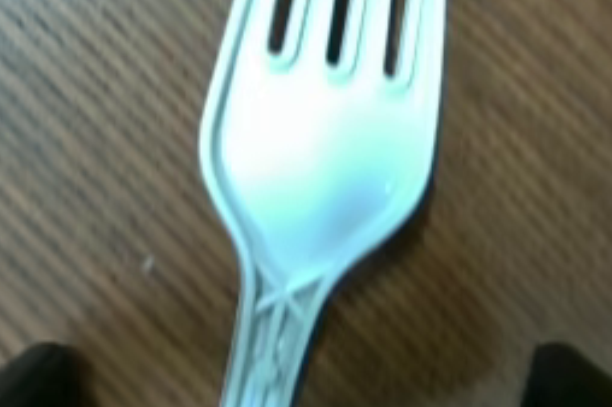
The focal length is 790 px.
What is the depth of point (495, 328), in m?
0.107
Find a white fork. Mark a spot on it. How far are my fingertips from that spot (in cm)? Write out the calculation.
Where the fingertips would meet: at (302, 382), depth ~ 9.5 cm
White fork: at (316, 124), depth ~ 9.3 cm
Ahead = object depth - fingertip depth = 9.3 - 9.5 = -0.2 cm
Right of the fingertips ~ 0.2 cm
Down from the fingertips ~ -3.2 cm
Straight-line distance = sqrt(ahead**2 + right**2 + down**2) = sqrt((-0.2)**2 + 0.2**2 + (-3.2)**2) = 3.2 cm
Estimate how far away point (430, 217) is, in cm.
10.6
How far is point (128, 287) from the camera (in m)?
0.101
